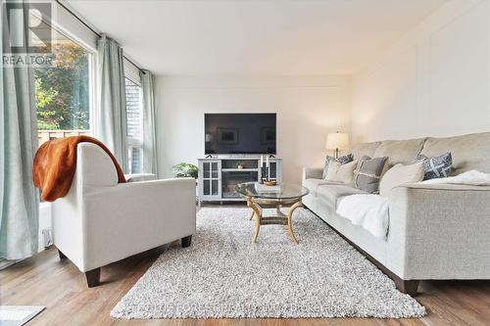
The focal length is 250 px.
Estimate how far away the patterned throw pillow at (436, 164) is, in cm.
186.8
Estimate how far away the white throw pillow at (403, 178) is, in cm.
207.9
